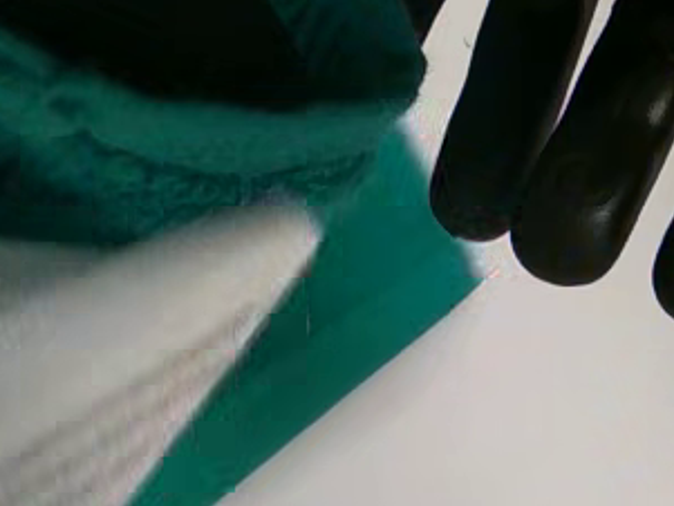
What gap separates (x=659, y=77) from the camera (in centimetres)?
11.5

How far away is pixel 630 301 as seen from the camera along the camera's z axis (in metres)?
0.396

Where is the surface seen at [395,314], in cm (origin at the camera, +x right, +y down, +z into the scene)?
(1.9, 2.0, 27.8)

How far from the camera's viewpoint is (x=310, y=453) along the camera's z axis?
9.31 inches

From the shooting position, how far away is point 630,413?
0.366m

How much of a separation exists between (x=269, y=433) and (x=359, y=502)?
1.39 inches

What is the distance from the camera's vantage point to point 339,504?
0.237 m

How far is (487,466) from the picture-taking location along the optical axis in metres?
0.286

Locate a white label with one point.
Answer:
(23, 426)

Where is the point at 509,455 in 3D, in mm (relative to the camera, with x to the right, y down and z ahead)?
(59, 70, 296)

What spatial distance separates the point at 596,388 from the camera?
13.87 inches

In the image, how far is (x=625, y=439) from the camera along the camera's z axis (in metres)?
0.357
